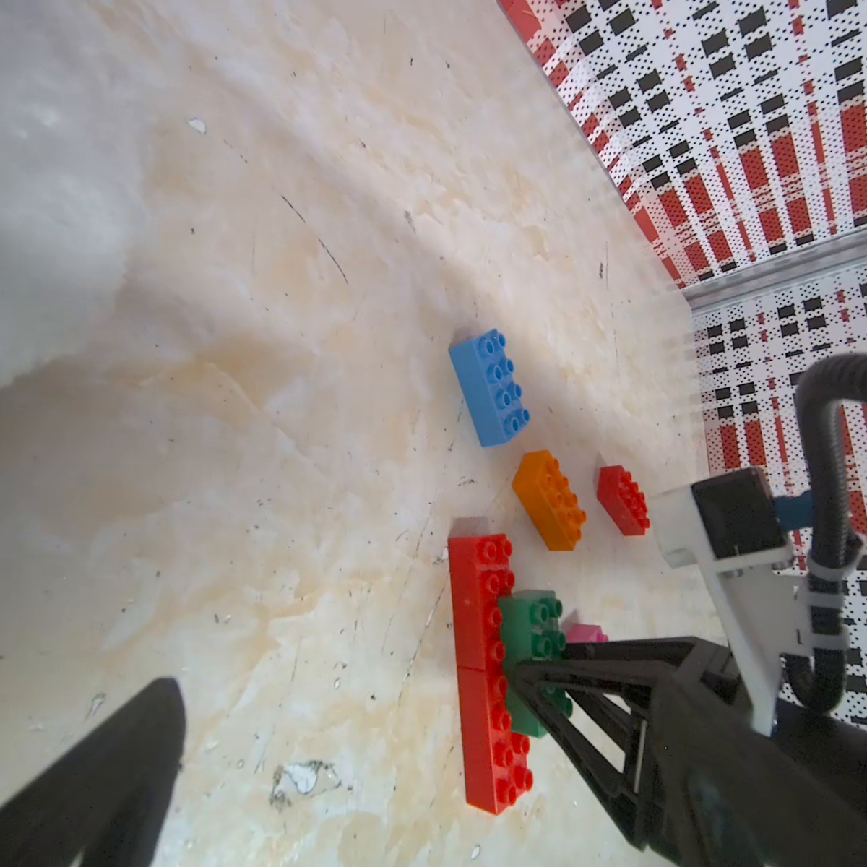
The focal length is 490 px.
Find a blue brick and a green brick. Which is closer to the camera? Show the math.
Blue brick: at (500, 417), depth: about 30.1 cm
Green brick: at (534, 639), depth: about 25.5 cm
Compare the depths: 25.5 < 30.1
Closer to the camera: green brick
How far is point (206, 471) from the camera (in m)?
0.180
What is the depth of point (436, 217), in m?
0.317
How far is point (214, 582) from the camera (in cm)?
17.6
